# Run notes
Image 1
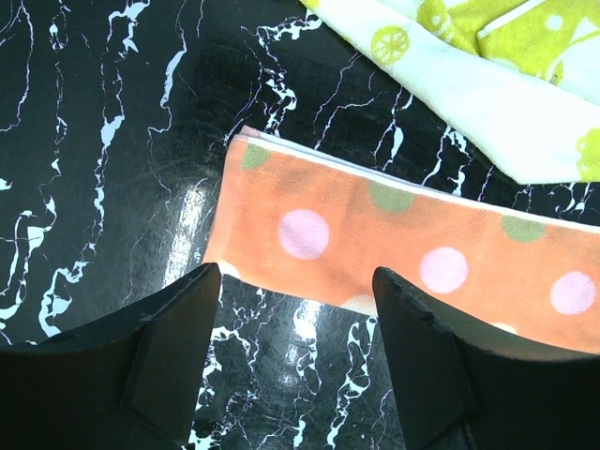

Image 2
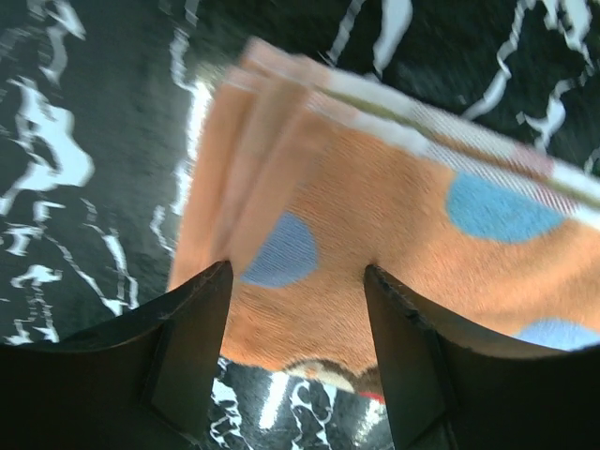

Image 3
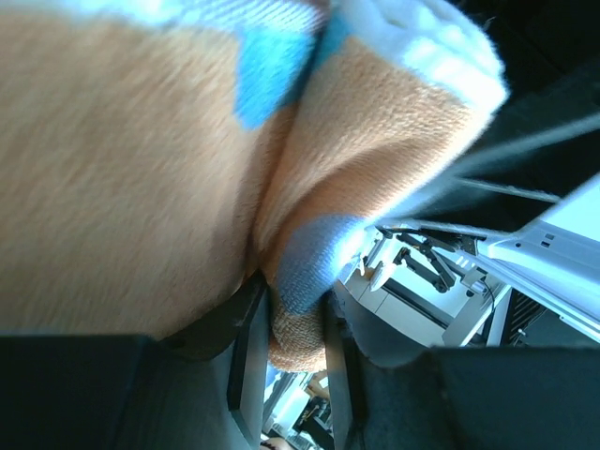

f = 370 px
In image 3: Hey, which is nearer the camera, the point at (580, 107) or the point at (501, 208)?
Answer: point at (580, 107)
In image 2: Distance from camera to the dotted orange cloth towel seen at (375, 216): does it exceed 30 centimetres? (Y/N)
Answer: N.
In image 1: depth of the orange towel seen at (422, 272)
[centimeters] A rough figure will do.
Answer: 33
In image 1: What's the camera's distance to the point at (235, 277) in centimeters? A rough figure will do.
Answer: 32
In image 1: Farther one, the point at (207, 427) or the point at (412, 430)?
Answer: point at (207, 427)
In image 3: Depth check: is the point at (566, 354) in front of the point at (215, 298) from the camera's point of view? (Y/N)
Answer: Y.
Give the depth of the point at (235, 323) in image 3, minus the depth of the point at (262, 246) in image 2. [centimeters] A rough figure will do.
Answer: -6
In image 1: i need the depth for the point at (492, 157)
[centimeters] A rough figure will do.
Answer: 32
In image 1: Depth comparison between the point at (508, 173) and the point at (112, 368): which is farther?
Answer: point at (508, 173)
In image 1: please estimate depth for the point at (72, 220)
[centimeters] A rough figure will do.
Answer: 30
